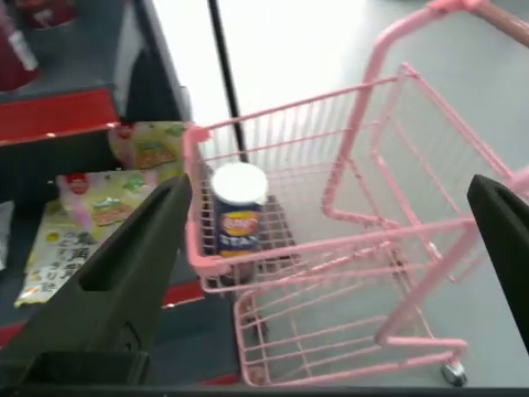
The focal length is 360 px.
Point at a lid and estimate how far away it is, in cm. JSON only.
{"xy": [239, 180], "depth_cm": 44.3}
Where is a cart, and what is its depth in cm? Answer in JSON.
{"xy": [308, 326], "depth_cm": 114.0}
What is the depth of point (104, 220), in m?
0.648
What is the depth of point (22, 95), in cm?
36.8
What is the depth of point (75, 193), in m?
0.629
